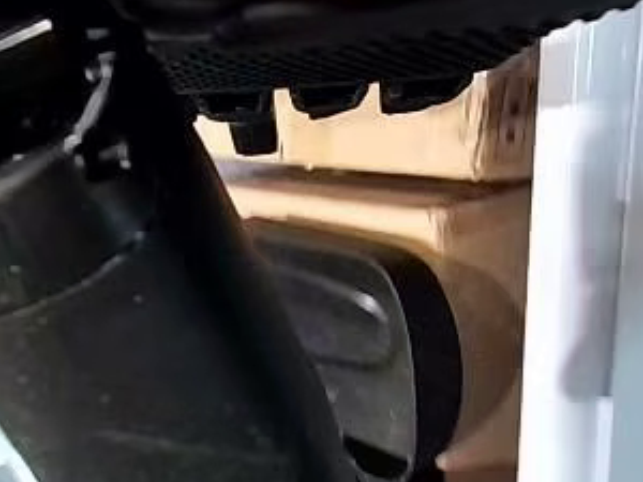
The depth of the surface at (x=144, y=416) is 0.064 m.
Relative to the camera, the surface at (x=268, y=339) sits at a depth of 0.074 m.
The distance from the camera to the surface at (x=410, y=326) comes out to 0.357 m.
